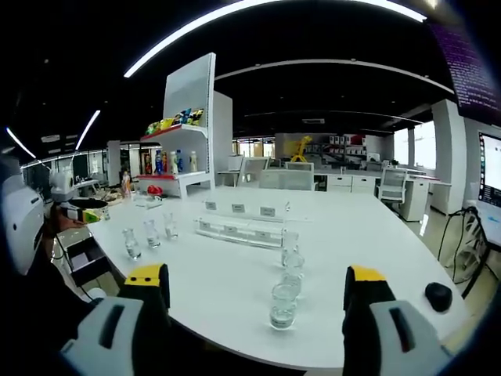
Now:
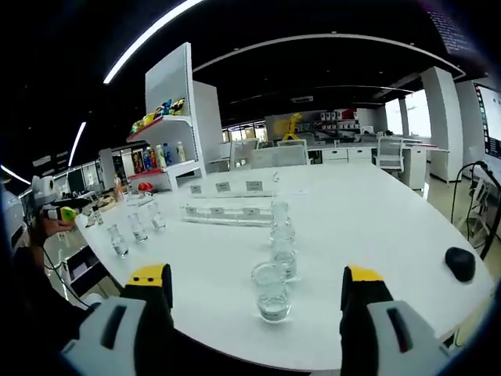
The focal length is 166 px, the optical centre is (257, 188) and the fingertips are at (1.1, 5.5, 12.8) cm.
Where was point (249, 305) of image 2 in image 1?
[260, 315]
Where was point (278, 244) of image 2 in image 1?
[289, 268]
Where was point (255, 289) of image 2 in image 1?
[270, 302]
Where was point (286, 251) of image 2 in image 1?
[295, 274]
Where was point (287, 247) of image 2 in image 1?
[296, 272]
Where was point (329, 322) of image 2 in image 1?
[325, 332]
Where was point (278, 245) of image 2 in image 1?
[289, 269]
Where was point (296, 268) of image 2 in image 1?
[301, 288]
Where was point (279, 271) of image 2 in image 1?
[293, 290]
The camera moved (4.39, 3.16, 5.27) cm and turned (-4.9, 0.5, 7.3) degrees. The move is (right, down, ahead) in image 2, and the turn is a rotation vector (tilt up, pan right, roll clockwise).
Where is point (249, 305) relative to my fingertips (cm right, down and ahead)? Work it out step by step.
In image 1: (260, 315)
Lens distortion: too large to triangulate
Estimated depth ≈ 20.7 cm
Right of the camera ≈ -1.2 cm
Down from the camera ≈ 17.9 cm
Offset = (right, down, depth) - fingertips = (-1.2, 17.9, 20.7) - (1.1, 5.5, 12.8) = (-2.3, 12.4, 7.9) cm
If I closed now, would that point be between the fingertips? no
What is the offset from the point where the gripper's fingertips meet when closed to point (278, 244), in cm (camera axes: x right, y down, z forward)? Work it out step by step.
In image 1: (289, 268)
Lens distortion: too large to triangulate
Estimated depth ≈ 22.6 cm
Right of the camera ≈ 3.0 cm
Down from the camera ≈ 7.9 cm
Offset = (right, down, depth) - fingertips = (3.0, 7.9, 22.6) - (1.1, 5.5, 12.8) = (1.9, 2.4, 9.8) cm
If I closed now, would that point be between the fingertips? no
